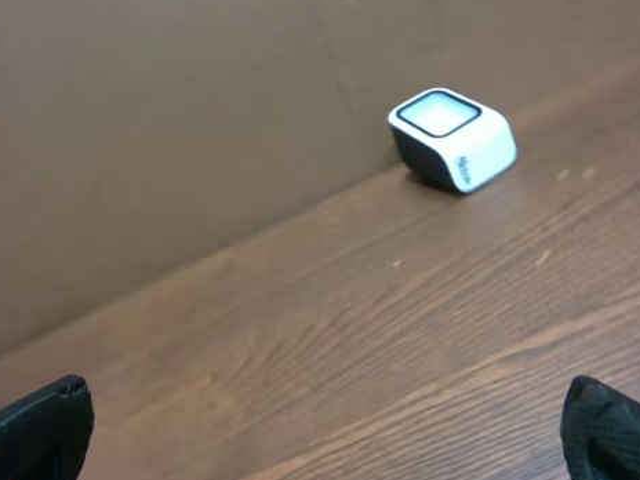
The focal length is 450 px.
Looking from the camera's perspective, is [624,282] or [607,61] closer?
[624,282]

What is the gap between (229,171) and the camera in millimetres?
602

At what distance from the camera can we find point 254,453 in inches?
12.34

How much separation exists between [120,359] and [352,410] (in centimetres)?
30.5

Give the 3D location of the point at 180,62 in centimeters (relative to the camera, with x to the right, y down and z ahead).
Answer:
(-16.8, -21.3, 53.6)

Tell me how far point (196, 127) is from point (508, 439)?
1.598 feet

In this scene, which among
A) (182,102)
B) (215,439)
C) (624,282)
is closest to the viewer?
(624,282)

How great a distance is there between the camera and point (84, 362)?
520 millimetres

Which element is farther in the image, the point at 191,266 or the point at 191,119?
the point at 191,266

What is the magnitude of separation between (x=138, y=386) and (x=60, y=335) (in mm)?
249

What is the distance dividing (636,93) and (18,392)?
81.8cm

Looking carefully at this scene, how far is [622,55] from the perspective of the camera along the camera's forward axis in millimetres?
637

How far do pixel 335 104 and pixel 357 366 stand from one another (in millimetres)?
369

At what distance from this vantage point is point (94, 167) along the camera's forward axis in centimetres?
56.8

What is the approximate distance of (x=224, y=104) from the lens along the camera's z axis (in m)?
0.565

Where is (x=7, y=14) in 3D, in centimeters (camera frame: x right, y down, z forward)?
(-34.1, -24.6, 48.4)

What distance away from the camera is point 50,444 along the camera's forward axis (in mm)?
80

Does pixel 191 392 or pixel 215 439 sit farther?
pixel 191 392

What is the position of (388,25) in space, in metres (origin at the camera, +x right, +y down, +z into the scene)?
(0.086, -0.270, 0.563)

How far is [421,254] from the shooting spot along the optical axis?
434mm

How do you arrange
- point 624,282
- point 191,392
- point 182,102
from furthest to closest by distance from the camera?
point 182,102, point 191,392, point 624,282

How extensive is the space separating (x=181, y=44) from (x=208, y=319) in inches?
12.71

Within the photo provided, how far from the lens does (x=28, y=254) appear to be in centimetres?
60.0
